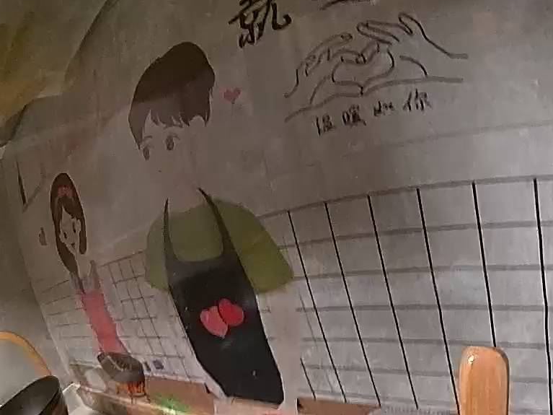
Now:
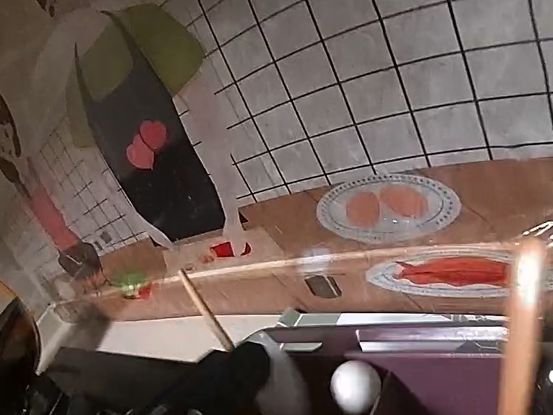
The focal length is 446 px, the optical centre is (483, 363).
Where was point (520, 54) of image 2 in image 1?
[533, 354]
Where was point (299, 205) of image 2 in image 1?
[351, 412]
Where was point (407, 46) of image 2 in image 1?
[455, 330]
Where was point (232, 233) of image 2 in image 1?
[287, 411]
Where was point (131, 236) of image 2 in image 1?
[185, 375]
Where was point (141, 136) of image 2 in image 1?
[218, 309]
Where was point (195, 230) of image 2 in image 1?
[251, 396]
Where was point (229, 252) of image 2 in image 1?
out of view
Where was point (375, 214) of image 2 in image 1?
out of view
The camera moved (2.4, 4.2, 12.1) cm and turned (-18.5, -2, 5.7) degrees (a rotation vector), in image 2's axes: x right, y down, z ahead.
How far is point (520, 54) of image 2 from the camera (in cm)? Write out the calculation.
Same point in image 1: (533, 354)
Lens distortion: too large to triangulate
Depth ≈ 18.8 cm
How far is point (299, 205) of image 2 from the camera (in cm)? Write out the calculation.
Same point in image 1: (351, 412)
Lens distortion: too large to triangulate
Depth ≈ 30.6 cm
